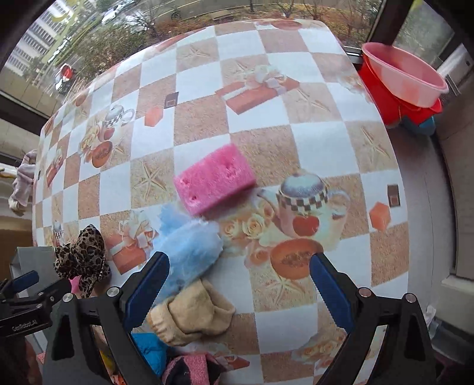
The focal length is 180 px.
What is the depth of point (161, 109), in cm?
21.5
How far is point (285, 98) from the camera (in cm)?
19.4
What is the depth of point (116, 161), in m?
0.217
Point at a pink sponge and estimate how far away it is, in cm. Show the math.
Pixel: (224, 173)
Opposite edges: (180, 197), (246, 160)
Span in the image = √((246 − 180)² + (197 − 160)²) = 76 px
Actual span ≈ 7.4 cm
Depth = focal length × actual span ÷ span in the image = 180 × 7.4 ÷ 76 = 17.5 cm
